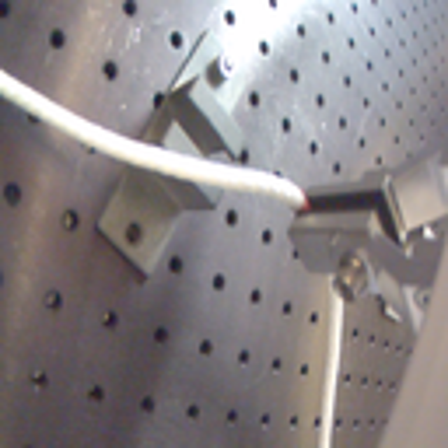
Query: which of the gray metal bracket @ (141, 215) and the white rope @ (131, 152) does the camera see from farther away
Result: The gray metal bracket is farther.
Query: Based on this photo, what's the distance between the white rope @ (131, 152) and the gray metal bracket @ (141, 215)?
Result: About 0.033 m apart.
